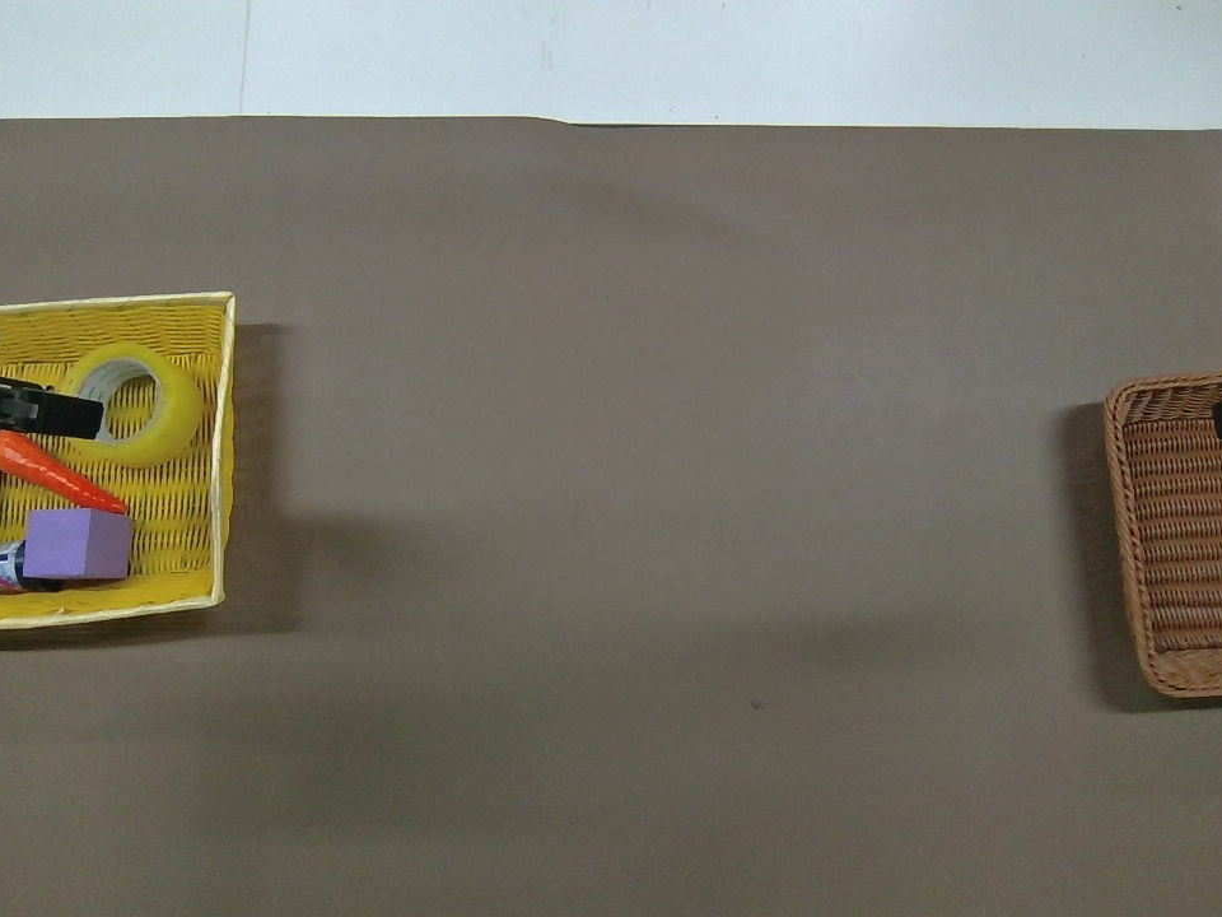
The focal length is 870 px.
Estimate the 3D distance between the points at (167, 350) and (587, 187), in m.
0.453
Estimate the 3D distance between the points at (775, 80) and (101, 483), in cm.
80.9
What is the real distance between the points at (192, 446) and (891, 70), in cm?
83.2
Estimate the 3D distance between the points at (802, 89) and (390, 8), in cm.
45.6
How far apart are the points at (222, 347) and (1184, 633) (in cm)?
97.9
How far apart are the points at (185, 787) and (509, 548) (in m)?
0.375
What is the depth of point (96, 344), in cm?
85.8
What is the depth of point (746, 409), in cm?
89.1
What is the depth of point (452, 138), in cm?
92.6
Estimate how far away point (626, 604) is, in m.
0.862
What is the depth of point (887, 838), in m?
0.834
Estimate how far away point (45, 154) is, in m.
0.925
